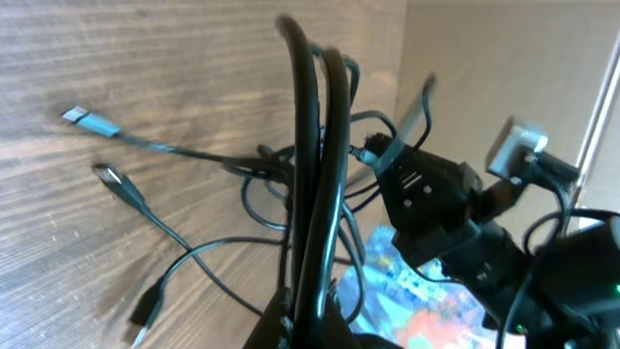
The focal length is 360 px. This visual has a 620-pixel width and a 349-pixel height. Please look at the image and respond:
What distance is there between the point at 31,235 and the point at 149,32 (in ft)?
0.470

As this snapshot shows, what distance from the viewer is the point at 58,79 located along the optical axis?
0.626 ft

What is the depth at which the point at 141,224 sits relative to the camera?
25.9cm

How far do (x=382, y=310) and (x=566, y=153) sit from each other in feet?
2.301

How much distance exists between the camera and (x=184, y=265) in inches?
12.25

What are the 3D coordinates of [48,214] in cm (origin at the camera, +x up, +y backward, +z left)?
(-2.3, -19.9, 14.8)

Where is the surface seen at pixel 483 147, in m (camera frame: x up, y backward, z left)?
(0.066, -0.874, -0.424)

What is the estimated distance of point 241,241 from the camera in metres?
0.388

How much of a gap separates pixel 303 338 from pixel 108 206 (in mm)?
205

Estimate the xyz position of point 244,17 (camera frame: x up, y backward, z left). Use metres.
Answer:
(0.142, -0.322, 0.059)

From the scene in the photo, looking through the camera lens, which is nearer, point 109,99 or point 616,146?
point 109,99

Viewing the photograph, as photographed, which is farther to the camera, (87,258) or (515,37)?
(515,37)

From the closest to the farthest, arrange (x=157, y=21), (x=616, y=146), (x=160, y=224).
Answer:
(x=157, y=21), (x=160, y=224), (x=616, y=146)

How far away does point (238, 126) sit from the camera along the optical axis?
0.345 meters

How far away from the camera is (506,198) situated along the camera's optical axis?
0.268 m

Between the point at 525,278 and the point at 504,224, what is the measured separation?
2.275 ft

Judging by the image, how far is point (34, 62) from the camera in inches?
7.06

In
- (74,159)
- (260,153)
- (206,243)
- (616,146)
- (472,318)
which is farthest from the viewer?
(472,318)

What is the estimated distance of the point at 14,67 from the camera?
0.565ft

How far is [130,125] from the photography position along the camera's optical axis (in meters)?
0.237

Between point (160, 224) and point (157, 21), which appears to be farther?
point (160, 224)

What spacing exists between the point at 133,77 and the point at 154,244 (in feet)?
0.412
